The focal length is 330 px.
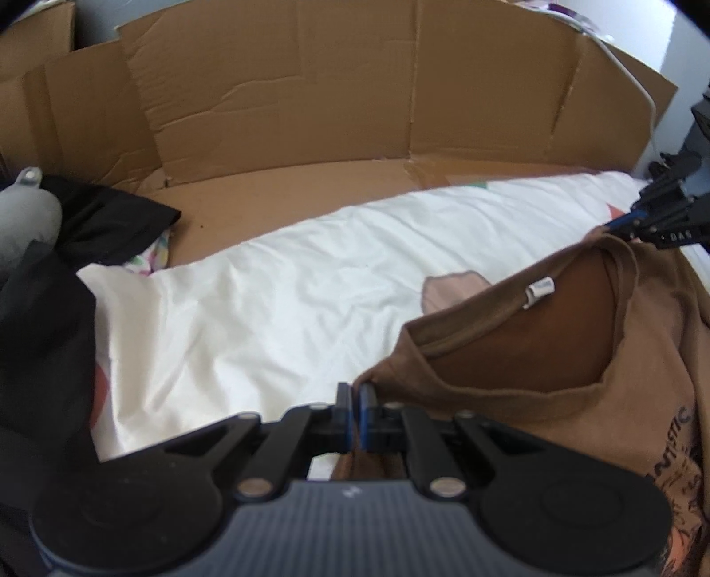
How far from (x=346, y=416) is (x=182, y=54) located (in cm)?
35.1

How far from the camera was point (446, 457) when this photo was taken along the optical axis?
0.229ft

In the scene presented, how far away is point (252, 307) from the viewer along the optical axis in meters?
0.216

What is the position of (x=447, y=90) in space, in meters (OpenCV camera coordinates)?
(0.105, -0.245, 0.293)

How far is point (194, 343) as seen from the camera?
18.7 centimetres

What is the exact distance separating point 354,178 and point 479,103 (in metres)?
0.179

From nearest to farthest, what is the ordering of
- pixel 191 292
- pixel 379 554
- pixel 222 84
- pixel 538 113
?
pixel 379 554 → pixel 191 292 → pixel 222 84 → pixel 538 113

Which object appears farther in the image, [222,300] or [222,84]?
[222,84]

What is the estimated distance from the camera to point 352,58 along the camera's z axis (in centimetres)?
25.7

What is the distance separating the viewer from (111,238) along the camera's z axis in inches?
8.72

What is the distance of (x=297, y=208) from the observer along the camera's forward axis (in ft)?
1.009

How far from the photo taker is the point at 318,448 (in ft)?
0.314

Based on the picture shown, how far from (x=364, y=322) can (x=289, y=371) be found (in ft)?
0.191

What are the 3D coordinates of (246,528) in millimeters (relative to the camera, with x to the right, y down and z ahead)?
(-18, 38, 46)

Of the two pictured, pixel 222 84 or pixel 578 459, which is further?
pixel 222 84

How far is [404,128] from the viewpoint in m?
0.330

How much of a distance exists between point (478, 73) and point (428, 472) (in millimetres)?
385

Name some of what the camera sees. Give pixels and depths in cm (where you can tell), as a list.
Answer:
- brown T-shirt (509, 355)
- white sheet (266, 302): 21.9 cm
